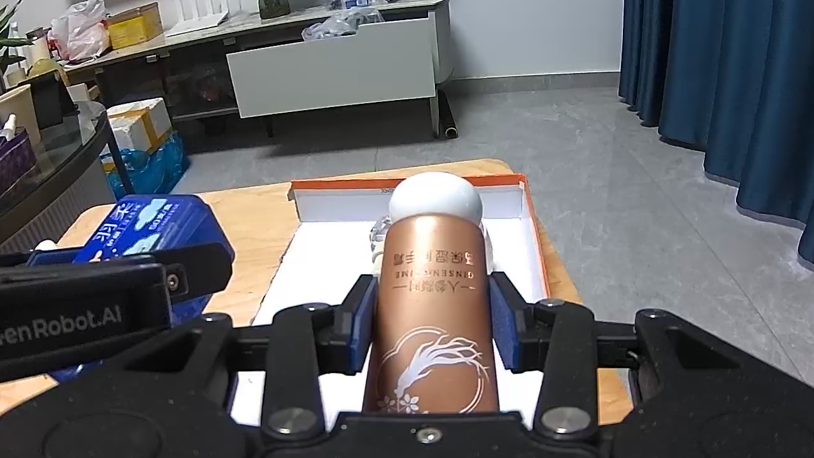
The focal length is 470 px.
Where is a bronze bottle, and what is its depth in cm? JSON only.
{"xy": [431, 353], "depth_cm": 11.0}
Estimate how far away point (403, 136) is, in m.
1.59
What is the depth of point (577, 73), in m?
1.82
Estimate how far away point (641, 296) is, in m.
0.86
